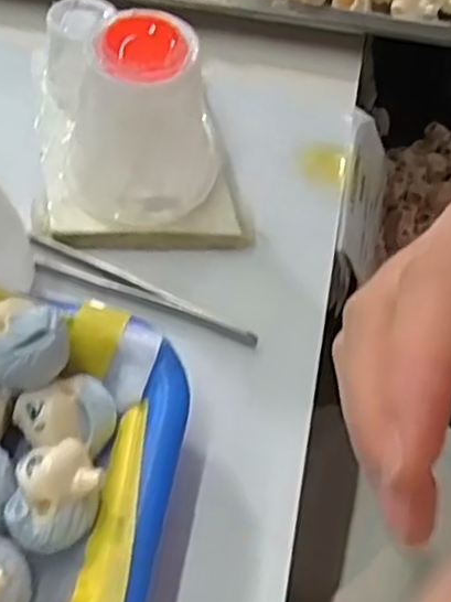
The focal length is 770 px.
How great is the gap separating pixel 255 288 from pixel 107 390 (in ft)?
0.242

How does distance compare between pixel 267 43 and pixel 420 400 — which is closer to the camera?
pixel 420 400

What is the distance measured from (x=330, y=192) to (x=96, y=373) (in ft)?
0.423

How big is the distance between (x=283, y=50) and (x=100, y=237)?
13.6 centimetres

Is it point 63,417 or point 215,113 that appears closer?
point 63,417

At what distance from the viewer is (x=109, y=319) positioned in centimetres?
24.0

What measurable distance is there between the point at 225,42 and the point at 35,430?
0.210 m

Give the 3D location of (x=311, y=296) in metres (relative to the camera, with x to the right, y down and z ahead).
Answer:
(0.031, -0.002, 0.288)

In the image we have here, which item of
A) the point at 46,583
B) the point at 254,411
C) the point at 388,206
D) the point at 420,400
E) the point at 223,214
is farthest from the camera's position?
the point at 388,206

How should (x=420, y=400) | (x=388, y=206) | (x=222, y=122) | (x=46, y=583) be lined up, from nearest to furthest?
(x=420, y=400)
(x=46, y=583)
(x=222, y=122)
(x=388, y=206)

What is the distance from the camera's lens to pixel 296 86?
13.20 inches

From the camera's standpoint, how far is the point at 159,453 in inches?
8.80

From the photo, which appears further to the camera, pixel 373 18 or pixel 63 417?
pixel 373 18

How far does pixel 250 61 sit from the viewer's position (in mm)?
346

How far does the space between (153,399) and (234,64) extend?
179mm

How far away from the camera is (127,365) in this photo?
23.5 centimetres

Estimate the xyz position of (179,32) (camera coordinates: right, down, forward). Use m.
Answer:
(-0.015, -0.090, 0.249)

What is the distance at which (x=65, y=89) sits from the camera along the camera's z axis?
301 millimetres

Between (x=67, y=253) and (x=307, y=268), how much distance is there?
0.089 metres

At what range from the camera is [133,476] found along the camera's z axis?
0.220 m

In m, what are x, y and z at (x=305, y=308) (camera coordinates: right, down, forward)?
(0.029, 0.002, 0.285)

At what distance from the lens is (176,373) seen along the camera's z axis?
236 millimetres

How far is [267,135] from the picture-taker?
12.60 inches
